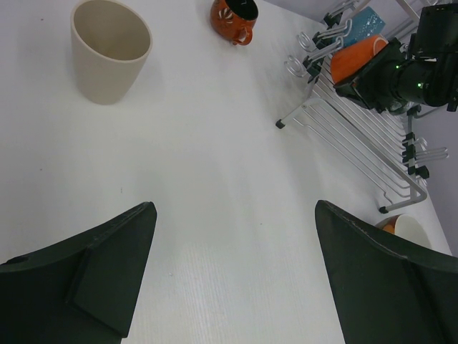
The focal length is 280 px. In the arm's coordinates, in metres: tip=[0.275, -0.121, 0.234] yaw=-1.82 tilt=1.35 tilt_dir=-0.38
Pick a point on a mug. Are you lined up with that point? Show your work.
Mug: at (232, 17)
Spot straight below the gripper: (141, 259)
Offset right in the image: about 0.078 m
Offset up in the image: about 0.389 m
Image right, in the arm's axes = (cos(yaw), sin(yaw)) = (cos(-1.82), sin(-1.82)) = (-0.247, -0.969)
Image up, in the arm's axes = (-sin(yaw), cos(yaw)) = (0.969, -0.247)
Move = offset right * image right + offset up * image up = 0.078 * (-0.247, -0.969) + 0.389 * (0.969, -0.247) = (0.358, -0.172) m
Target = tip + move = (0.275, -0.121) + (0.358, -0.172) = (0.633, -0.293) m
Distance to move = sqrt(0.358^2 + (-0.172)^2) = 0.397 m
Lined up (within 0.02 m)? 0.397 >= 0.02, so no
